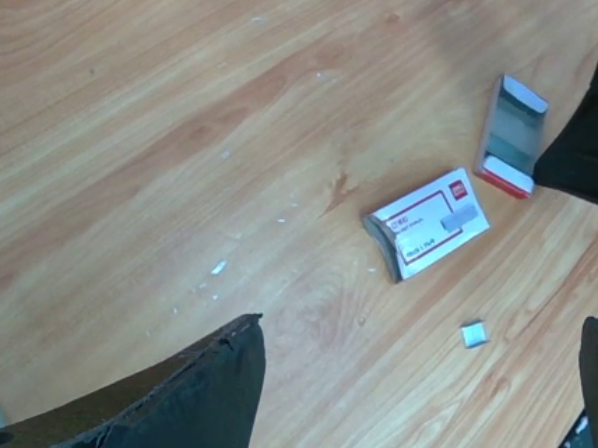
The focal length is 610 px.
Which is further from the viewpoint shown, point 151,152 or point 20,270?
point 151,152

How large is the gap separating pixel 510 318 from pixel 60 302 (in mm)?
233

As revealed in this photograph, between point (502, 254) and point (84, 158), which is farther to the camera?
point (502, 254)

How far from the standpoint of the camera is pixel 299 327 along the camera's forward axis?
0.30 meters

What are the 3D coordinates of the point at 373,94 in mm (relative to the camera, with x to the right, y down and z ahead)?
(42, -72, 337)

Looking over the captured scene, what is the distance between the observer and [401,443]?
0.991 ft

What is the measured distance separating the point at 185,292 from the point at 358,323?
86 millimetres

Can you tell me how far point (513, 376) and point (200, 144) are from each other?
0.21m

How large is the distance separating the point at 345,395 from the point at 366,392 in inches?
0.45

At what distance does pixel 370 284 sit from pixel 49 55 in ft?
0.58

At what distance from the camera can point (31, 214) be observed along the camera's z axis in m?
0.27

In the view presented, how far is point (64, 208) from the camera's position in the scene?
27.3cm

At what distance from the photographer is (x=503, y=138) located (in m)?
0.36

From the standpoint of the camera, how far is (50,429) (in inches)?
3.38

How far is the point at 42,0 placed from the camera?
28.7 centimetres

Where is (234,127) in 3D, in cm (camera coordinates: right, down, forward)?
(-2.9, -4.6, 30.5)

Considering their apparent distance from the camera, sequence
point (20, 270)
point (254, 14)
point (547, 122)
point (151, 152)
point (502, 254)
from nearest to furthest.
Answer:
1. point (20, 270)
2. point (151, 152)
3. point (254, 14)
4. point (502, 254)
5. point (547, 122)

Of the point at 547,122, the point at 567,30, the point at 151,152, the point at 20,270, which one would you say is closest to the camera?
the point at 20,270

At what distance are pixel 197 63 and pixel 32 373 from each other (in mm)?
153

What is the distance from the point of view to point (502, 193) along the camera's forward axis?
0.36 metres

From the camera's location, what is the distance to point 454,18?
37.0 centimetres

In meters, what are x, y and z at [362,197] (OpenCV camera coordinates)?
(0.034, -0.014, 0.322)

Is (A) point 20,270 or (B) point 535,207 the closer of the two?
(A) point 20,270
